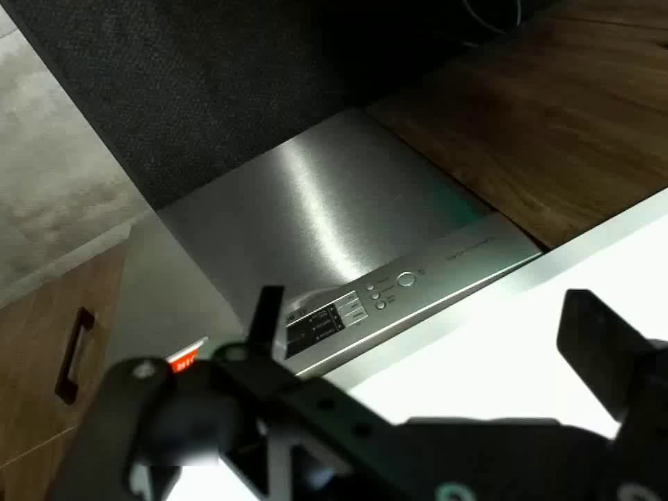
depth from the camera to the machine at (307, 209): 87.3 cm
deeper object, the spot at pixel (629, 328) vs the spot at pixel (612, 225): the spot at pixel (612, 225)
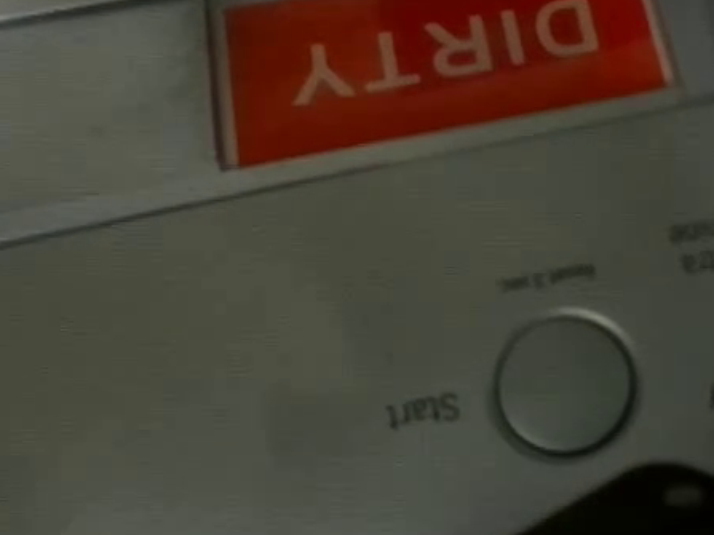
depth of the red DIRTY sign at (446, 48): 21.0 cm
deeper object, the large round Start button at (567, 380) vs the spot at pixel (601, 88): the spot at pixel (601, 88)
